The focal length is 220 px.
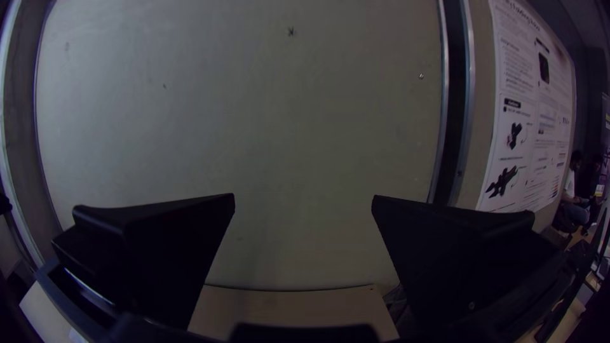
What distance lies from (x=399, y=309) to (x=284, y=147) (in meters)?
0.726

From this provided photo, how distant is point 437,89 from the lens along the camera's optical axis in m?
0.448

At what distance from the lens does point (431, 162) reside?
483 millimetres

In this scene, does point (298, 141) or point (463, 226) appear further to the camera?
point (298, 141)

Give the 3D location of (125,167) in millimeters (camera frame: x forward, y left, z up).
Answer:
(440, 479, -61)

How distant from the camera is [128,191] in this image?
17.86 inches

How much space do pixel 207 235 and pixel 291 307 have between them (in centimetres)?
55.4

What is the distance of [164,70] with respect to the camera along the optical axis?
1.328 feet

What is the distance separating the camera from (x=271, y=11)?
39.8cm

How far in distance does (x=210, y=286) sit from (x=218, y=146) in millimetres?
426

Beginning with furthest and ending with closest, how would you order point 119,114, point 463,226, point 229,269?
point 229,269 → point 119,114 → point 463,226

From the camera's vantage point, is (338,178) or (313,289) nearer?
(338,178)

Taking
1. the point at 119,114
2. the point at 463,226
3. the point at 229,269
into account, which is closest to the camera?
the point at 463,226

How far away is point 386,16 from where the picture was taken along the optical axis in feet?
1.346

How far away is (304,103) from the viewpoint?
0.441 meters

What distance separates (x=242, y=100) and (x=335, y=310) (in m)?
0.572

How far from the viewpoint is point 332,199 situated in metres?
0.485

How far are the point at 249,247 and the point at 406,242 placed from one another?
515mm

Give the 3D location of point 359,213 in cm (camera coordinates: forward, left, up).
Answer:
(49.7, -13.5, -16.7)

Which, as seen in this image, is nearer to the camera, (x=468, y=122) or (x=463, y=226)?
(x=463, y=226)

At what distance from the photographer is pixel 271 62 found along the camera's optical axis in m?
0.421

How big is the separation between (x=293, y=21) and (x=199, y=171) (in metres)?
0.388

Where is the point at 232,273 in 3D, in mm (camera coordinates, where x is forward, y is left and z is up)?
(517, 202, -364)
